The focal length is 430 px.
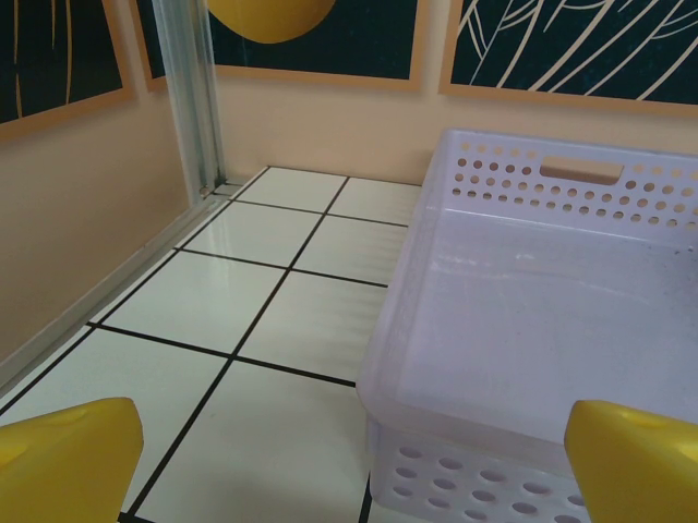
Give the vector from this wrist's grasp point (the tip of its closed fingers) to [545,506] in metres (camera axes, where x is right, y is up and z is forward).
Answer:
(0.070, -0.052, 0.059)

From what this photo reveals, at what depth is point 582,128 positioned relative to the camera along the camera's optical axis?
0.424 meters

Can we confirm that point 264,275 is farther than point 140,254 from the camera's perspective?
No

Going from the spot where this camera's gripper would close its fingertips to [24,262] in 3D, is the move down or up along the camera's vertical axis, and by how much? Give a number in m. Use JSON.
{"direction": "up", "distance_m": 0.036}

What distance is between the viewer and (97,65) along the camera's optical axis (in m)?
0.364

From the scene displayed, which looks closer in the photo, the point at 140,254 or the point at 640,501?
the point at 640,501

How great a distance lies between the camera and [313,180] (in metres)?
0.496

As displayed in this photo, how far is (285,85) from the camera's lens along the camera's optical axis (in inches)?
18.56

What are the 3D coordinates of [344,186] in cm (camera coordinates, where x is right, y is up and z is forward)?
(-0.3, 8.6, 48.3)

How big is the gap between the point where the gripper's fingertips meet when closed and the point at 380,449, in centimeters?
7.6

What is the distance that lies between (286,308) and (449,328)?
114 millimetres

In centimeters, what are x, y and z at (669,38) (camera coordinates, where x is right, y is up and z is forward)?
(28.0, 19.6, 37.2)

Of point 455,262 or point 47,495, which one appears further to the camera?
point 455,262

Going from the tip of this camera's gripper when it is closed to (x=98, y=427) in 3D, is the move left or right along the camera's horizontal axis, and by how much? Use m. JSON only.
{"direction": "left", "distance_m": 0.048}

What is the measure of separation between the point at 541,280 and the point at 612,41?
232 mm

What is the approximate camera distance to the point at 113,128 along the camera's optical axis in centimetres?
39.1

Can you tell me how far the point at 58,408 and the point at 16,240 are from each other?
0.486 ft

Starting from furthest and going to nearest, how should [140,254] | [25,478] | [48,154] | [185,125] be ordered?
[185,125], [140,254], [48,154], [25,478]

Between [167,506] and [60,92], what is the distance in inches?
12.45

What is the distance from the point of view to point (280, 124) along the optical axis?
496mm

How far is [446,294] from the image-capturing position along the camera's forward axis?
0.320 m

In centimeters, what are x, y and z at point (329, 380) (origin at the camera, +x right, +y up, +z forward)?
(-1.0, -6.9, 25.4)

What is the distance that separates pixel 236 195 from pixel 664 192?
1.335ft

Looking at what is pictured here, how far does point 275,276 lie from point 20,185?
7.63 inches

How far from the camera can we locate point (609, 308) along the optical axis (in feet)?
1.027

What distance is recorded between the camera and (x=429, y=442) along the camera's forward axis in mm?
140

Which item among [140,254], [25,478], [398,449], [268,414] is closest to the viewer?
[25,478]
